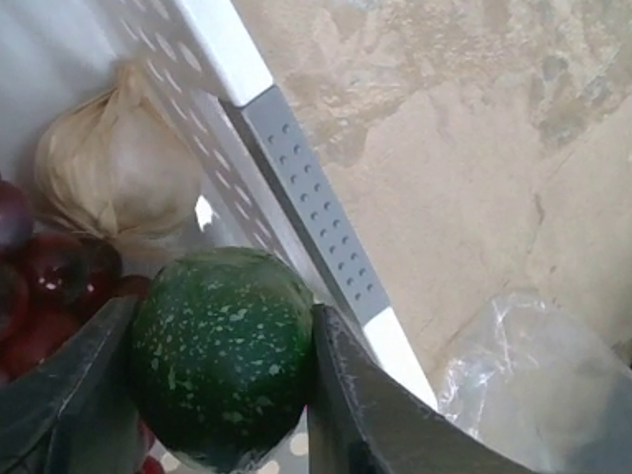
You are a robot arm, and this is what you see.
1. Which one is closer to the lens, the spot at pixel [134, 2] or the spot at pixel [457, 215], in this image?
The spot at pixel [134, 2]
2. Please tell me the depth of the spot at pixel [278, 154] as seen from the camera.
Approximately 17.0 cm
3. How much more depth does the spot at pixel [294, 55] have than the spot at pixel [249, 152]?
Approximately 7.7 cm
